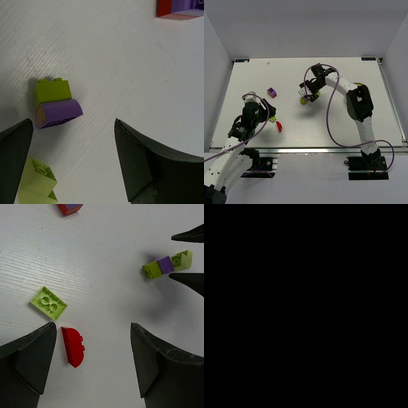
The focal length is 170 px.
Measured sideways from the fingers, the position of the lime-purple brick located at (x=55, y=104) is 1.5 cm to the left.
In this image, the pale lime brick located at (x=39, y=185) sits on the gripper's left.
